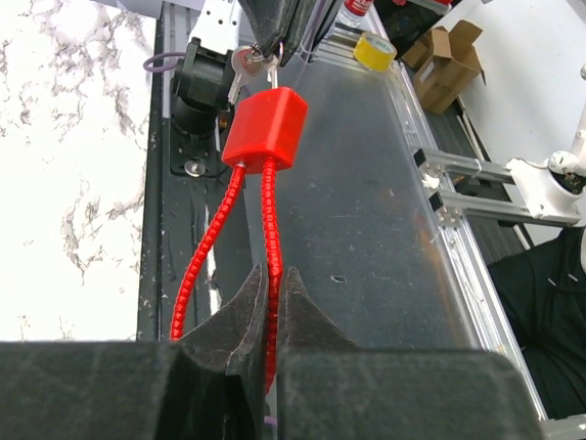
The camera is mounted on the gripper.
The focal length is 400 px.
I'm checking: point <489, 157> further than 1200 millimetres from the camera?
yes
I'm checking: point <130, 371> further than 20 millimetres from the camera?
yes
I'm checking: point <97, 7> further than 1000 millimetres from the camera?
no
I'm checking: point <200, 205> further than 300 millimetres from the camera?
yes
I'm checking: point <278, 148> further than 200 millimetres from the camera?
no
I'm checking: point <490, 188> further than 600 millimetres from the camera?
yes
